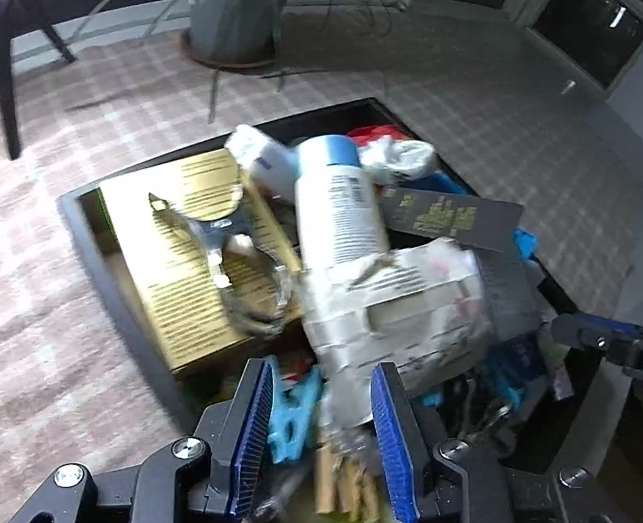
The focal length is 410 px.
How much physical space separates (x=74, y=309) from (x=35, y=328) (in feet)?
0.108

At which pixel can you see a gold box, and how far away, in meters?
[194, 269], 0.205 meters

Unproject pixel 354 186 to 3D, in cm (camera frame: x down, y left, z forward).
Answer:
(-4.2, -1.9, 22.6)

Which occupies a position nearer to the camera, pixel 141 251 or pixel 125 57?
pixel 141 251

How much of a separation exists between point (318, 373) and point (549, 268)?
336mm

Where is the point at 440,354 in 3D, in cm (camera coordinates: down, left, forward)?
(4.5, -5.7, 18.4)

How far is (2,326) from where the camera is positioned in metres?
0.212

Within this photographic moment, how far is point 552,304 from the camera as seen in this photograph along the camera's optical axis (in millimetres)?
321

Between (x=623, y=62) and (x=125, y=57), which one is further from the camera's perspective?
(x=623, y=62)

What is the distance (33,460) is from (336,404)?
0.626 ft

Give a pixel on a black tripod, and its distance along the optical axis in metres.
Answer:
[7,78], 0.252 metres

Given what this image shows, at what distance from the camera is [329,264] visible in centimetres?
20.3

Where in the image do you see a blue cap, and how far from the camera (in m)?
[329,151], 0.240 m

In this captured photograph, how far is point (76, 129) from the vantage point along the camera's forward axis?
323mm

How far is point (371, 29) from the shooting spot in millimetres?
633

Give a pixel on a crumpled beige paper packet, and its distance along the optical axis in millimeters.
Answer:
[398, 310], 184 millimeters

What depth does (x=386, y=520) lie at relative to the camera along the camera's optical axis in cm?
17.0

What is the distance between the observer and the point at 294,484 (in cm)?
17.4

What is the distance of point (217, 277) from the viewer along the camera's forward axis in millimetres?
185

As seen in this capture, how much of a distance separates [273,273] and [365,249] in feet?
0.159

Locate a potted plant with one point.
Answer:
(240, 0)

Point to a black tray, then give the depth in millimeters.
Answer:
(102,272), 212 millimeters

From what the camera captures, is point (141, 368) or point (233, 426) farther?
point (141, 368)
